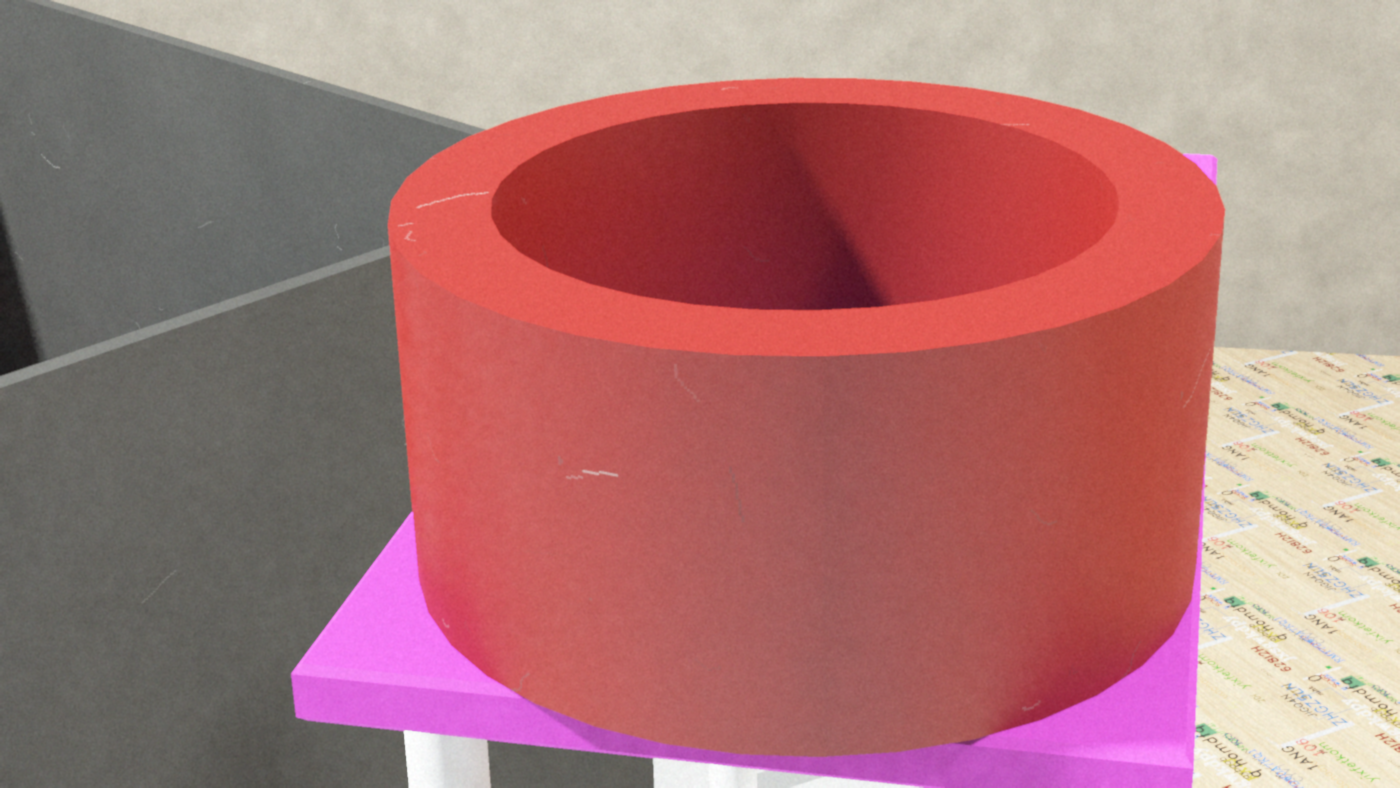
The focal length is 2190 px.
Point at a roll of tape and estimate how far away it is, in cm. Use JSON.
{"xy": [807, 445], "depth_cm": 22.5}
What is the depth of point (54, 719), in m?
0.54
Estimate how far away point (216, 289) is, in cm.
80.2
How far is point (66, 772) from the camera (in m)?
0.54
